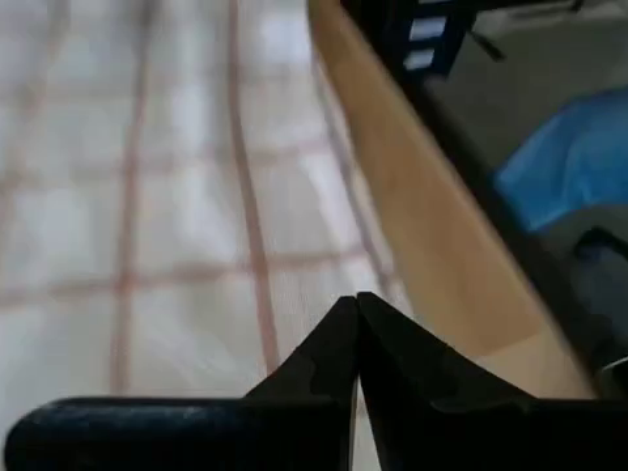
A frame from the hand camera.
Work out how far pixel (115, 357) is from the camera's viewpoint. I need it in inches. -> The camera is 6.4 in from pixel (115, 357).
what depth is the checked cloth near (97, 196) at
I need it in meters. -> 0.203 m.
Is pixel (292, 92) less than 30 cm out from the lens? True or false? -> true
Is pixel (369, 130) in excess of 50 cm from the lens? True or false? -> false
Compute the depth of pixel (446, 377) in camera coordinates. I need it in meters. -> Somewhere near 0.062 m.
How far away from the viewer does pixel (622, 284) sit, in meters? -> About 0.974 m.
